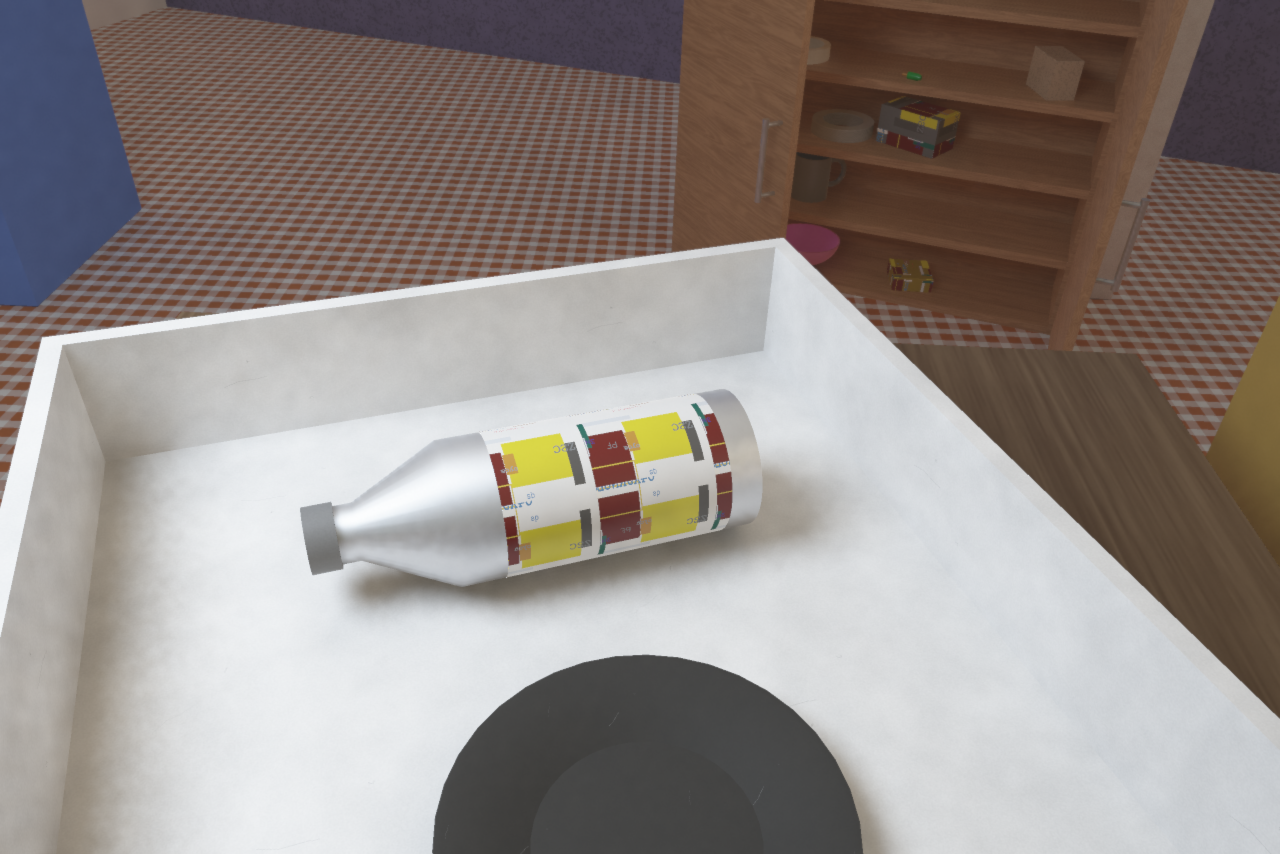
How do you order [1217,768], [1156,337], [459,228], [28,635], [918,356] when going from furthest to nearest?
[459,228] → [1156,337] → [918,356] → [28,635] → [1217,768]

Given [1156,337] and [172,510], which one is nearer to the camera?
[172,510]

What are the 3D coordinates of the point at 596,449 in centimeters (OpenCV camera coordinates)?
(-1.9, 1.0, 44.0)

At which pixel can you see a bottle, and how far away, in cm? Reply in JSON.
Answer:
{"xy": [550, 493], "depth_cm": 43.0}

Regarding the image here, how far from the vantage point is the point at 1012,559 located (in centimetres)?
42.6

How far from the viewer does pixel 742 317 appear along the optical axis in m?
0.612

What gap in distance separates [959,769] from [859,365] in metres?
0.212

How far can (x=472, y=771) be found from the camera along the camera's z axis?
14.35 inches

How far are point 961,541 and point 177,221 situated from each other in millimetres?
2099

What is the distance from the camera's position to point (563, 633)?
439mm

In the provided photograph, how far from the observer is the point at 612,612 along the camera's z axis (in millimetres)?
450

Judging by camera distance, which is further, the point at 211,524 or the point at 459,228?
the point at 459,228

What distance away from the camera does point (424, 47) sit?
127.10 inches

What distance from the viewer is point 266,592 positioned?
45.4 centimetres

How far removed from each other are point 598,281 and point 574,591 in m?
0.189

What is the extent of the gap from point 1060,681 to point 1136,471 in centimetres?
18.8

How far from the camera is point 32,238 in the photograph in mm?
1816

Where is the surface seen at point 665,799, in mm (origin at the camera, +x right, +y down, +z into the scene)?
(9, 138, 370)
